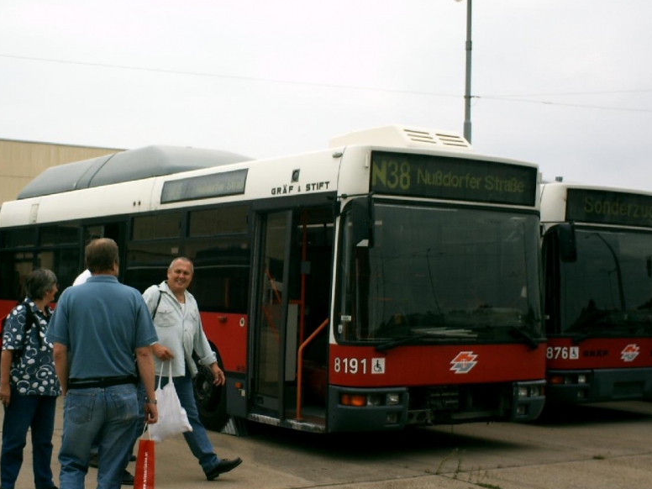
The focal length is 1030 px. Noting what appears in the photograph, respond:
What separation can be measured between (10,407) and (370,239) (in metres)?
3.38

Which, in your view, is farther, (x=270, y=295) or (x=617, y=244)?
(x=617, y=244)

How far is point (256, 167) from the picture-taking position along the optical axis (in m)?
10.7

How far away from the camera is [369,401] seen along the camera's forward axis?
9.04 meters

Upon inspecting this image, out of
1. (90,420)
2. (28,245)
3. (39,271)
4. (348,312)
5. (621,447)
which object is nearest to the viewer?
(90,420)

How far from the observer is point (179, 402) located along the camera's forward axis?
25.0 feet

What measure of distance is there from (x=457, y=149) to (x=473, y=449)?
119 inches

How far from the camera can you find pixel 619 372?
1231 centimetres

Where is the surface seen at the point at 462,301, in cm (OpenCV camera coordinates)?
(127, 53, 960)

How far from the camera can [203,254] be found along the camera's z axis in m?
11.3

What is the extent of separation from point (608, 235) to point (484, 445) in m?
3.39

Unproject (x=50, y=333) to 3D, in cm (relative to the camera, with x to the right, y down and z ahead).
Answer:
(-156, 50, 580)

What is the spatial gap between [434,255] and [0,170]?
37556mm

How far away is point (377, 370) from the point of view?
909cm

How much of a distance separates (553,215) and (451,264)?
3271 millimetres

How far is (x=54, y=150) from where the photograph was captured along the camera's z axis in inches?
1789

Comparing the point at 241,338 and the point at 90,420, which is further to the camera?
the point at 241,338

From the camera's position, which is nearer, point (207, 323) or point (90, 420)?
point (90, 420)

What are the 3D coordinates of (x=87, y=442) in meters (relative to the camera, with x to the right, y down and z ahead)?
(-1.30, 1.08, 5.60)

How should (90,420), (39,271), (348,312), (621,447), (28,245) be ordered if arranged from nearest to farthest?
(90,420) < (39,271) < (348,312) < (621,447) < (28,245)

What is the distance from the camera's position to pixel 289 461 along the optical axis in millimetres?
9329

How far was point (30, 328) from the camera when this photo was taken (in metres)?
7.17

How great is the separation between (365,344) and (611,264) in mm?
4636
